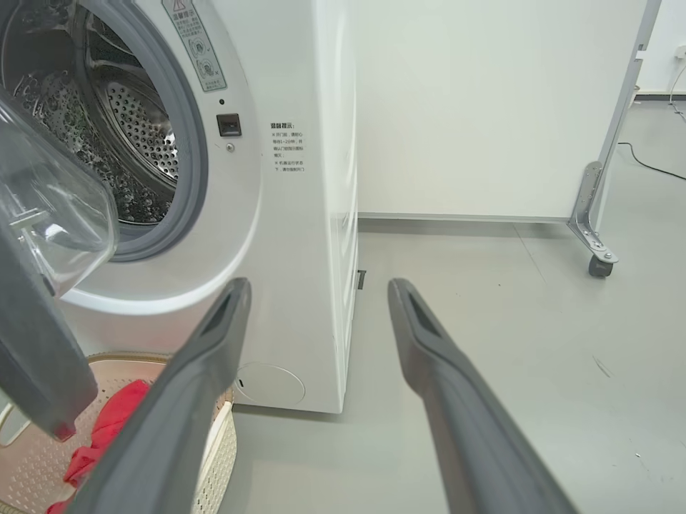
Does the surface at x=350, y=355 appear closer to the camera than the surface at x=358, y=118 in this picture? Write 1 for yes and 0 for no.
1
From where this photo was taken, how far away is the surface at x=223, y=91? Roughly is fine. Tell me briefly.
Depth: 299 mm.
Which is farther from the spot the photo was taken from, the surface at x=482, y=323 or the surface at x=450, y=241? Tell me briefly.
The surface at x=450, y=241, I'd say.
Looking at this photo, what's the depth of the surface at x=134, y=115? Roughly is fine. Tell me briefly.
661 mm from the camera.
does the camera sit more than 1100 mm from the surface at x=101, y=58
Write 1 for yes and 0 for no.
0
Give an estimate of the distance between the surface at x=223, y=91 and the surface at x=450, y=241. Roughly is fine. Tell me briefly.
Just about 833 mm.
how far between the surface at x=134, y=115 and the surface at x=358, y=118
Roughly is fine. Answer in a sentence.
My estimate is 499 mm.
